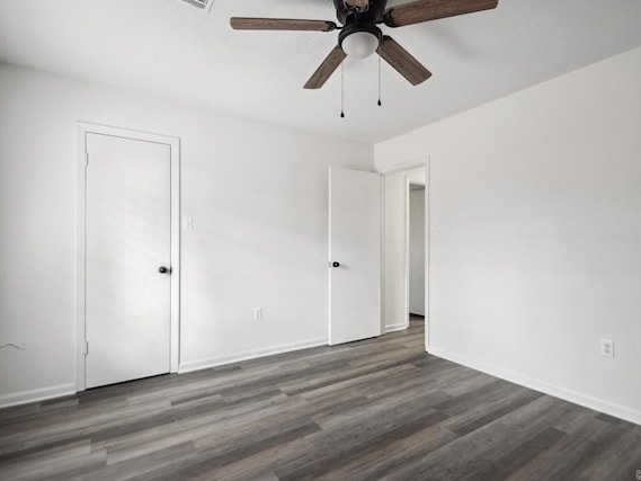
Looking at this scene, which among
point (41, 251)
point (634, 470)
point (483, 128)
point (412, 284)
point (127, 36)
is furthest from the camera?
point (412, 284)

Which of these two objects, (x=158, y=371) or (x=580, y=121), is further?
(x=158, y=371)

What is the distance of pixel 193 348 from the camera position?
3132 millimetres

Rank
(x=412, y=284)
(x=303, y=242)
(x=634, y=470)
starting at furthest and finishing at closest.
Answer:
(x=412, y=284) > (x=303, y=242) > (x=634, y=470)

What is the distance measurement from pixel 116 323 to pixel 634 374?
3840mm

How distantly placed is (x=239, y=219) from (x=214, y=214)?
0.80 ft

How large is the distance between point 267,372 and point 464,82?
300cm

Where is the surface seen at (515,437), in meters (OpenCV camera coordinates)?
(1.19, 1.20, 1.97)

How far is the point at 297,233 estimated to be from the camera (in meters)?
3.71

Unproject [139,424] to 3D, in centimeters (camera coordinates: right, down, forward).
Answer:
(-118, 119, 220)

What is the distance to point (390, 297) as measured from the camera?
4.44 meters

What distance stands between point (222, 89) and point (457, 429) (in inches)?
121

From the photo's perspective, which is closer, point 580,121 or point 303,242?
point 580,121

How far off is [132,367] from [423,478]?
2.45 m

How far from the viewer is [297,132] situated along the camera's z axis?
12.2 ft

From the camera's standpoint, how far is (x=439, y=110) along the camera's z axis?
3180 mm

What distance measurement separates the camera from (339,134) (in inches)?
154

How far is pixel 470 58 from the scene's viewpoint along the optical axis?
2.27m

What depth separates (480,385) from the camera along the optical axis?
2.71 meters

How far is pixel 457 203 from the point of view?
3252 mm

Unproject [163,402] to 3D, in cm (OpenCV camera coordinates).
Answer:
(-116, 120, 250)

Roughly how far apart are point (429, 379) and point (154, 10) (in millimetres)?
3258
